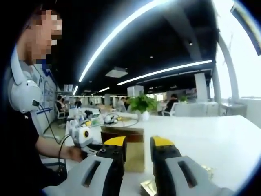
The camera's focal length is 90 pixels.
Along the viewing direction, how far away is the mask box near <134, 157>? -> Around 21 centimetres
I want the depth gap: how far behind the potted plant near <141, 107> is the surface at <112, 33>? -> Around 51 centimetres
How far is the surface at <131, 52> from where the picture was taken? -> Around 286 centimetres
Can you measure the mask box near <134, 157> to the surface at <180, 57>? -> Around 389 centimetres
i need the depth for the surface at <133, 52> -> Around 285 centimetres
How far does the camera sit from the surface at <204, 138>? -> Around 35 centimetres
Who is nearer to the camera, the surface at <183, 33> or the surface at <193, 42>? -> The surface at <183, 33>
